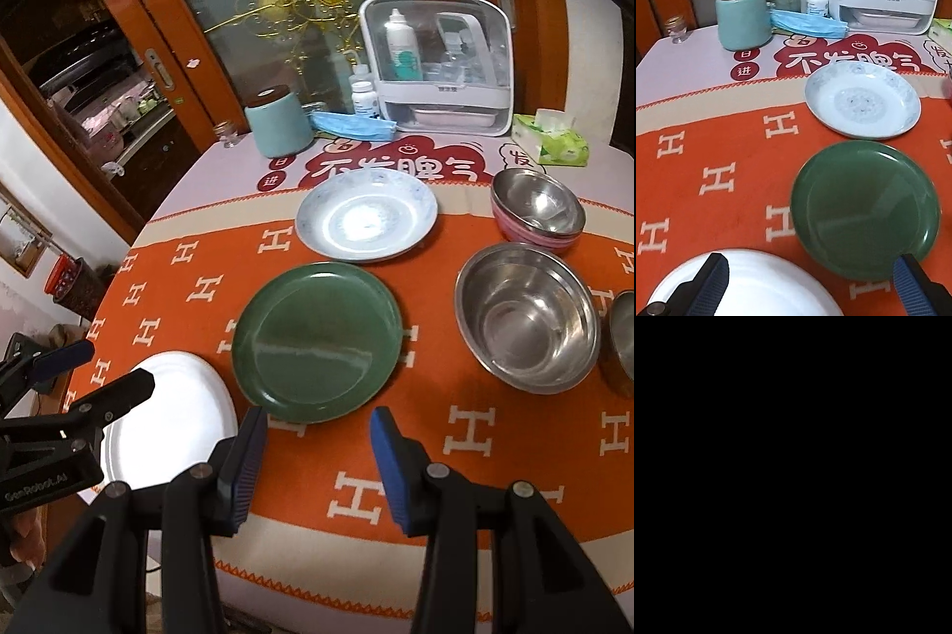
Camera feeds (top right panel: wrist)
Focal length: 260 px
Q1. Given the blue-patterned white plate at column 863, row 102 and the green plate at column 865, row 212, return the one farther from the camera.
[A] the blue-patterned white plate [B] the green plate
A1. A

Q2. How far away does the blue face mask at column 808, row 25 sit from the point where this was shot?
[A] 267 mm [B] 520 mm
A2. B

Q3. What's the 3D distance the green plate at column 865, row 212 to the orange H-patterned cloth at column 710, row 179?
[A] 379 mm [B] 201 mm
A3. B

